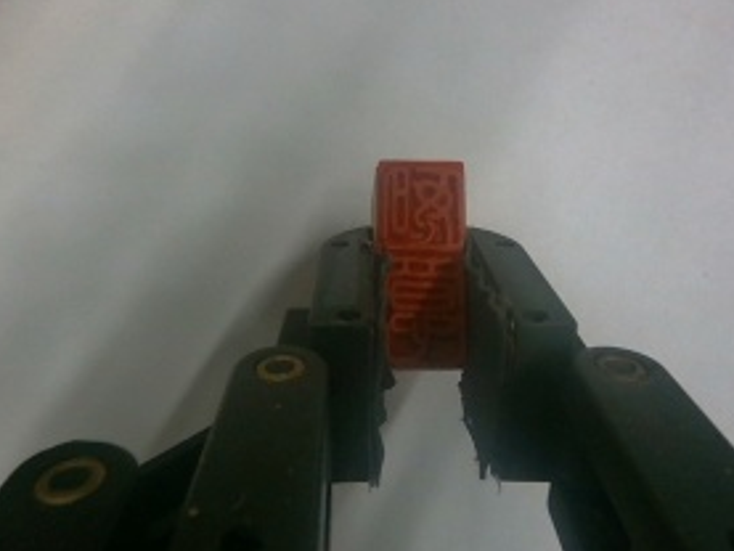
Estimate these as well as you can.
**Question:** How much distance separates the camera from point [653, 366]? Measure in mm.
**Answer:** 74 mm from the camera.

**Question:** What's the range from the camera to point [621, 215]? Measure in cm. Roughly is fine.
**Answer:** 14 cm.

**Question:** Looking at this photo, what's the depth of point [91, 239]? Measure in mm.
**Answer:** That's 133 mm.

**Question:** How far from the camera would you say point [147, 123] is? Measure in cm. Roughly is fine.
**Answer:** Close to 14 cm.

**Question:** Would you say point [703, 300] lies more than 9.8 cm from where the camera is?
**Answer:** yep

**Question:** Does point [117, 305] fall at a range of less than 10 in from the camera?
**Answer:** yep

